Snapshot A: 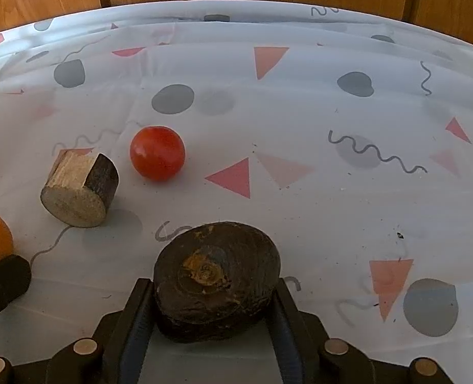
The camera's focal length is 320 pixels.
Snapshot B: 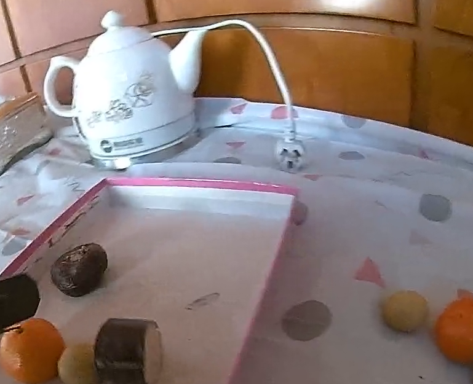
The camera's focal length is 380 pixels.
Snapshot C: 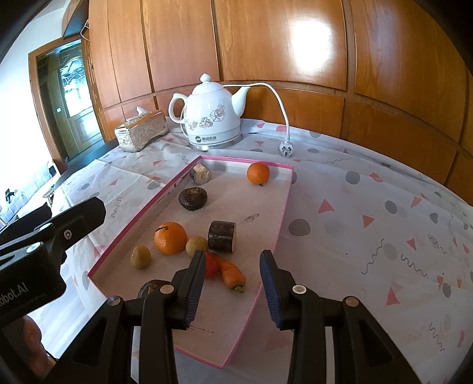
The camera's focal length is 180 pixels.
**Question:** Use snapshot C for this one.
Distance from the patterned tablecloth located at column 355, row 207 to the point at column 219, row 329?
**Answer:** 0.274 m

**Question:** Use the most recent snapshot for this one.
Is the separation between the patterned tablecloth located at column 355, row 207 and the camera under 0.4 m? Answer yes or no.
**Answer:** yes

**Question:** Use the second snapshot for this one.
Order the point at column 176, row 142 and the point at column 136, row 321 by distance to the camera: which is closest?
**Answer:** the point at column 136, row 321

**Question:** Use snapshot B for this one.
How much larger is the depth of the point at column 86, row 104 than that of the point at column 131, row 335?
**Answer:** 0.260 m

